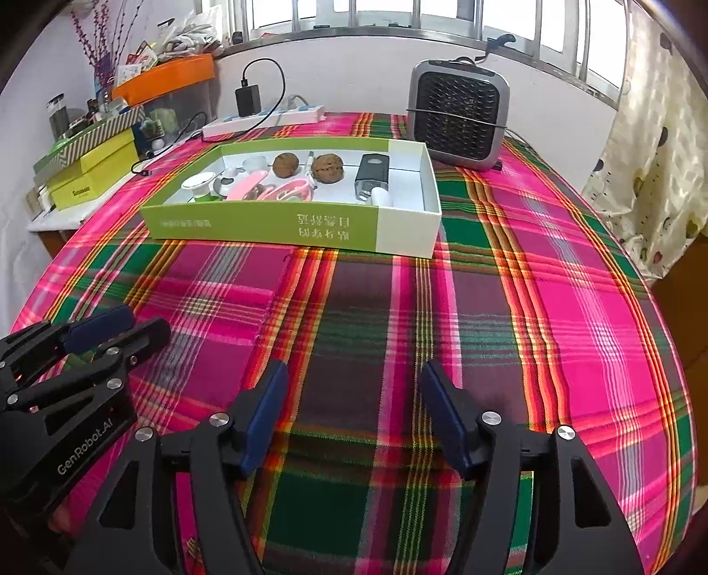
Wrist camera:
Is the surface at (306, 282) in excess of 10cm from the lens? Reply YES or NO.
YES
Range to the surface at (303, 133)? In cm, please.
Roughly 37.8cm from the viewpoint.
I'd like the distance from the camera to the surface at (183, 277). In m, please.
0.168m.
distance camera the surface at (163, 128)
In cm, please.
That's 43.6cm.
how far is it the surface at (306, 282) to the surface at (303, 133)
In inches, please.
Just about 13.3in.
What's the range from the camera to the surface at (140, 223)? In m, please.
About 0.226m from the camera.
